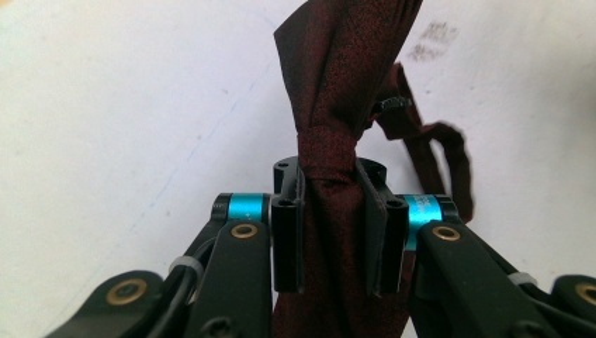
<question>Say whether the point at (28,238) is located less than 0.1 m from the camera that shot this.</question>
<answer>No</answer>
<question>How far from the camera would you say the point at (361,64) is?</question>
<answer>I'd estimate 0.076 m.</answer>
